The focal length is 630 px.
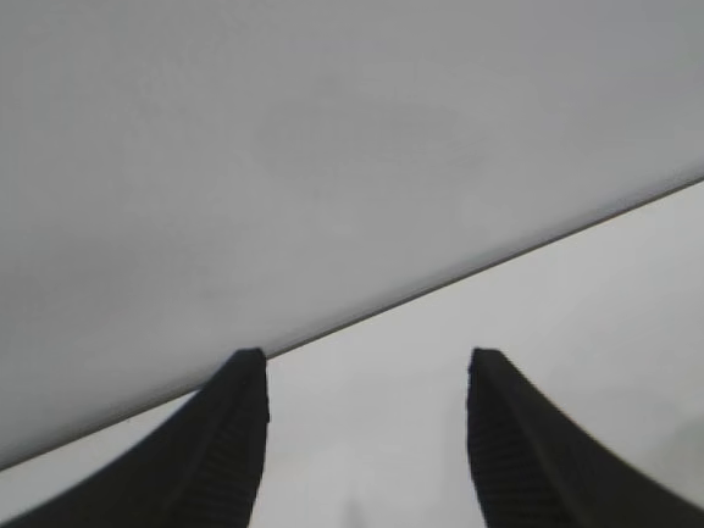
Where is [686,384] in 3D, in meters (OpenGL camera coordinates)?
(0.175, -0.063, -0.329)

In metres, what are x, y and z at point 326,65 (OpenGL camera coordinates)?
(-0.009, 0.071, -0.223)

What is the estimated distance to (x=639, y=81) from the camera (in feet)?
1.112

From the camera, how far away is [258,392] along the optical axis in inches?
4.34

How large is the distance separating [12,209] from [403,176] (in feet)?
0.517

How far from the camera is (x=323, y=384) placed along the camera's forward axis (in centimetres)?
32.5

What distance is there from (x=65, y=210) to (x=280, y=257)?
3.74 inches

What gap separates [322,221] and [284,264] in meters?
0.027

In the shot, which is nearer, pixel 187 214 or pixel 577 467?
pixel 577 467

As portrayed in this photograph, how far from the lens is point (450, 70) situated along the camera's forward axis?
25.9cm

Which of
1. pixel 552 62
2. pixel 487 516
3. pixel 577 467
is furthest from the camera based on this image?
pixel 552 62

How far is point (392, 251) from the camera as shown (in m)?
0.325

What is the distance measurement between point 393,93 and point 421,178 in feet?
0.189

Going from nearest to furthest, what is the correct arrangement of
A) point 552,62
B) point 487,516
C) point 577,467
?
point 577,467 → point 487,516 → point 552,62

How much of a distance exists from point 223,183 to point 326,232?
0.207 feet

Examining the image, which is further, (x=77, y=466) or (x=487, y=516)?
(x=77, y=466)

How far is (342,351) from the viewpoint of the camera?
13.31 inches

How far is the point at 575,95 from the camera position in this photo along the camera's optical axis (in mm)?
319

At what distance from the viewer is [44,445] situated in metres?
0.309

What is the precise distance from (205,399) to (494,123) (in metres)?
0.238

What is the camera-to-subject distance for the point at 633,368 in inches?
13.12

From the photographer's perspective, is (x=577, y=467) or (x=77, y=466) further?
(x=77, y=466)

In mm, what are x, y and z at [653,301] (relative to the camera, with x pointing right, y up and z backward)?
(175, -22, -364)
